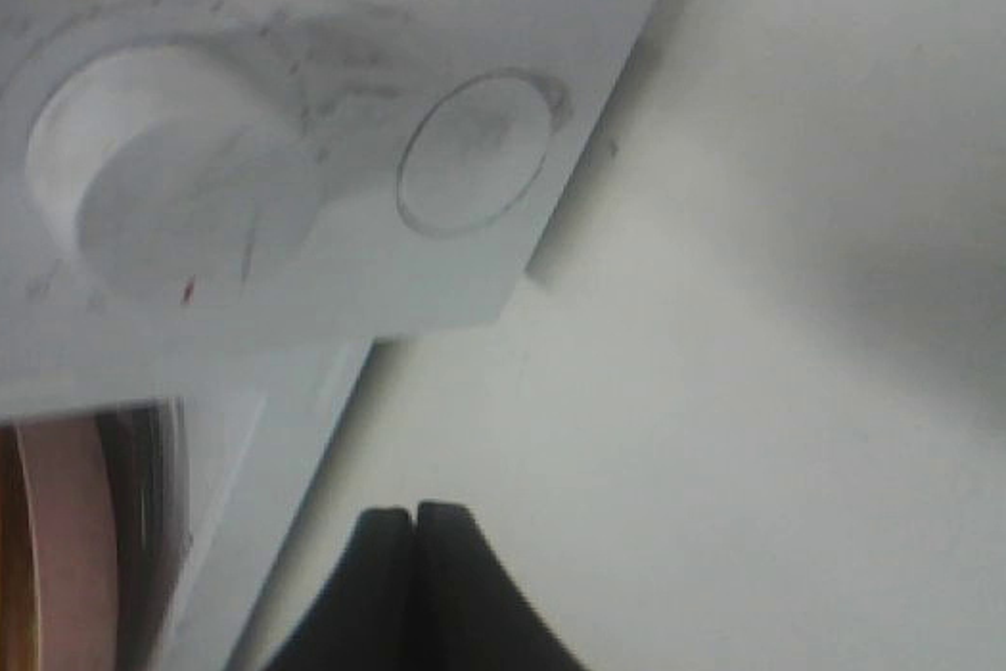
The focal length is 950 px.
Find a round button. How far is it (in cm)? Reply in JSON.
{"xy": [474, 156], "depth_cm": 17.8}
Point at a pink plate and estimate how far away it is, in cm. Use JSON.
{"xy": [87, 520], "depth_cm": 29.5}
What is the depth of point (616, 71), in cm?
18.5
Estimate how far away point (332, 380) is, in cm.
20.7
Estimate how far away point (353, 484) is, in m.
0.305
